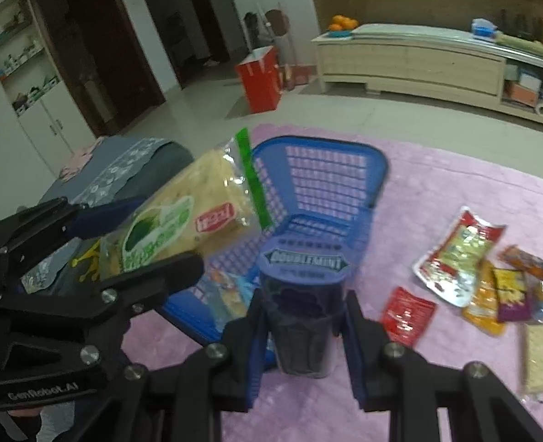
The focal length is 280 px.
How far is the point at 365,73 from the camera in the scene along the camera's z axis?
1.41 metres

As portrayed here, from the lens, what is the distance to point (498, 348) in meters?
0.21

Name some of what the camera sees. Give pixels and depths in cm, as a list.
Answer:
- upright gum bottle [303,308]: 8.8 cm
- pink tabletop [486,349]: 21.6 cm

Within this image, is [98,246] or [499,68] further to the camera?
[499,68]

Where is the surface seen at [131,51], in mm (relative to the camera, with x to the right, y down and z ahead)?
(-1453, -1676, 2172)

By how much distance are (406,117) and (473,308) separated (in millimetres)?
1293

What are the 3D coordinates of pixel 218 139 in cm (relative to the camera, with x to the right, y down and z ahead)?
(-32.7, -49.3, 164.3)

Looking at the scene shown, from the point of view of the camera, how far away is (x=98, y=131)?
2.76 metres

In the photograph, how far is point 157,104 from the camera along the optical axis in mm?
2647

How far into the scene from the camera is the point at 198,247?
0.12 m

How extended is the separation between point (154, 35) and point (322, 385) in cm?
315.0

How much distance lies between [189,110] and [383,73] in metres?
1.59

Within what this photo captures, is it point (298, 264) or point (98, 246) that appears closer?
point (298, 264)

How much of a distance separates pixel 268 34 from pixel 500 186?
78.09 inches

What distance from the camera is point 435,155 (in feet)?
1.42

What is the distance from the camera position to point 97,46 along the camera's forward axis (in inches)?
90.28

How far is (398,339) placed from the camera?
259 millimetres

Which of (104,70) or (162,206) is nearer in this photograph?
(162,206)
